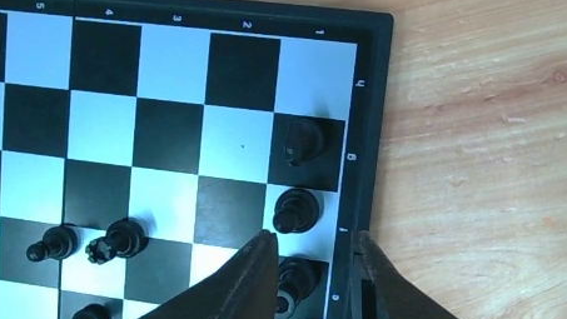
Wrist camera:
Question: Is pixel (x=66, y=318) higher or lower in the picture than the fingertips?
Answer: lower

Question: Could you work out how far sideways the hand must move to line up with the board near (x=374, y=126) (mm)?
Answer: 23 millimeters to the right

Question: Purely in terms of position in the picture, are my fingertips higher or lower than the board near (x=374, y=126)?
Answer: lower

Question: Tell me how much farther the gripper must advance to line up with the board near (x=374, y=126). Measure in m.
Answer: 0.084 meters

